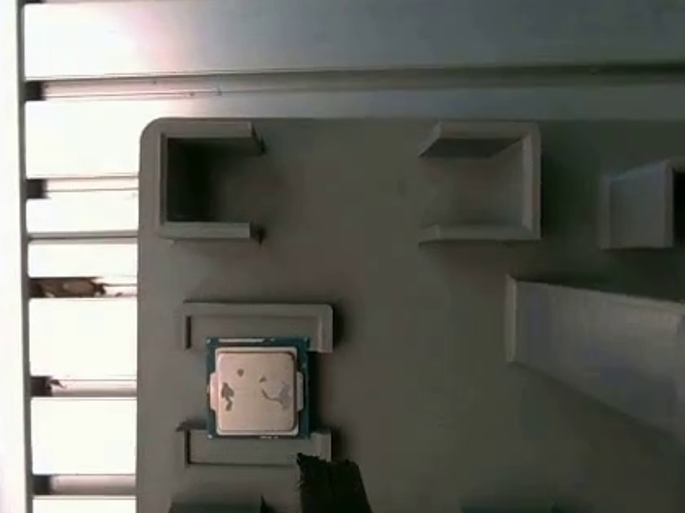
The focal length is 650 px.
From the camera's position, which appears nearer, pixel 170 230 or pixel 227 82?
pixel 170 230

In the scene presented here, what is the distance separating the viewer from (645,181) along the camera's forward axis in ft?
0.738

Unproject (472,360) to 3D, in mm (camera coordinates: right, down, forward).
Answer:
(49, 40, 253)

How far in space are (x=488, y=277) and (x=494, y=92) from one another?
0.073m

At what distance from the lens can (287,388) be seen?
0.235 meters

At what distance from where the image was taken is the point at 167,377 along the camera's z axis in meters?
0.245

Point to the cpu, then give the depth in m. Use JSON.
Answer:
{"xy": [256, 388], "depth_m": 0.235}

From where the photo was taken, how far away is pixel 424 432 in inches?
9.93

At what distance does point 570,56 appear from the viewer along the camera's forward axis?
25.9cm

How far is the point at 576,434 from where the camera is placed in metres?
0.256

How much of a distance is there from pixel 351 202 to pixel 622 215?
0.098m

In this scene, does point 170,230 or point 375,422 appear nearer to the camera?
point 170,230

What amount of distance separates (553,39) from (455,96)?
4.4cm

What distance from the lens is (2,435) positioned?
0.250m

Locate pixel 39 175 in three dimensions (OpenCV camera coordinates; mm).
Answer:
(-122, -33, 249)

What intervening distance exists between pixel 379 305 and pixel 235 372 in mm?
60

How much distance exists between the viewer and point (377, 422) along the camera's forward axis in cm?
25.1

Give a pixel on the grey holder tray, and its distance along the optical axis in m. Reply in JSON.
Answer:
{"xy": [416, 329], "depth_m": 0.251}

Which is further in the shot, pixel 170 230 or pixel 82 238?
pixel 82 238
